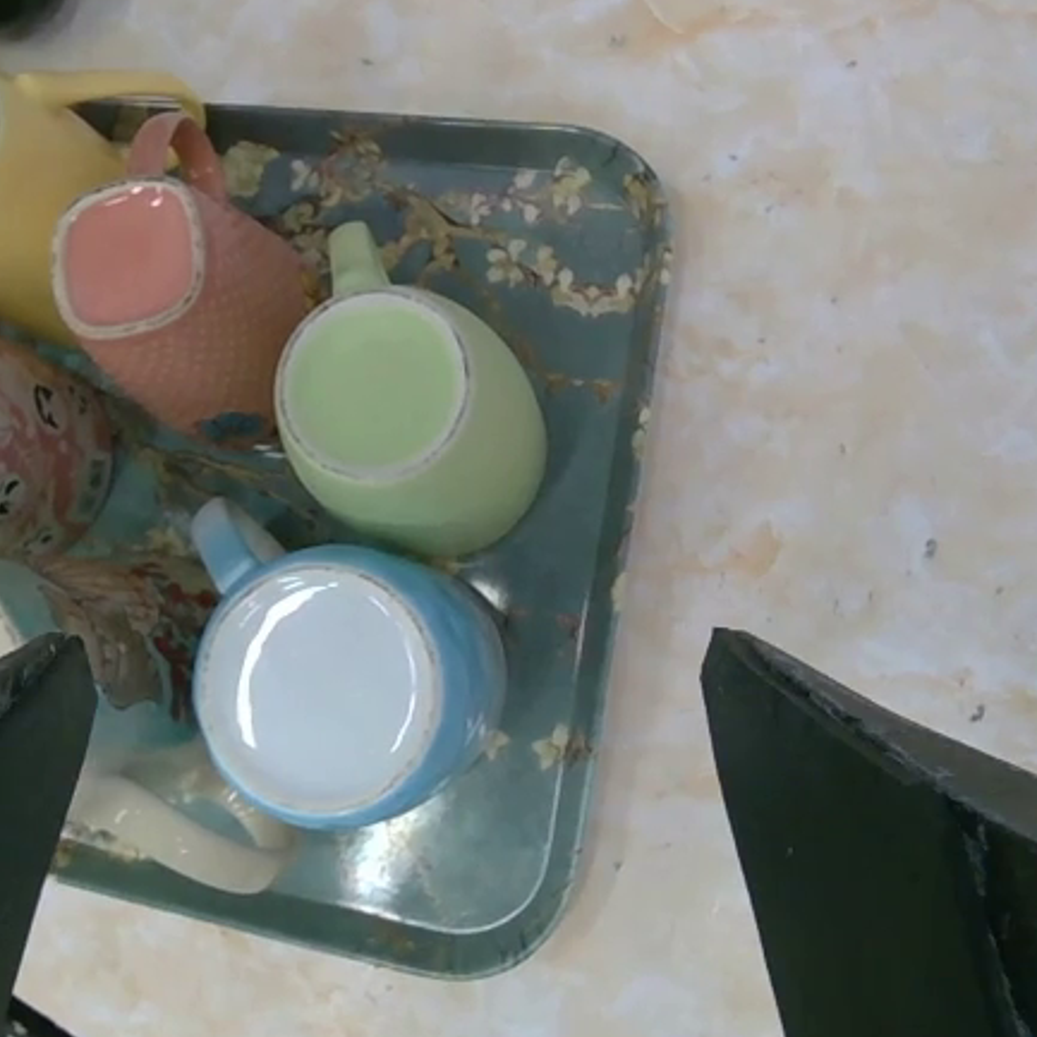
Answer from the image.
Splitting the image with a vertical line between the handle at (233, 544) and the green mug at (403, 391), is the green mug at (403, 391) in the right or left part?
Options: right | left

right

If this photo were flipped horizontally, which side of the green mug at (403, 391) would the handle appear on, right or left?
Options: right | left

right

For the shortest reach from an image edge to the blue mug at (348, 655), should the arm enter from the right or left edge?
Options: left | right

left

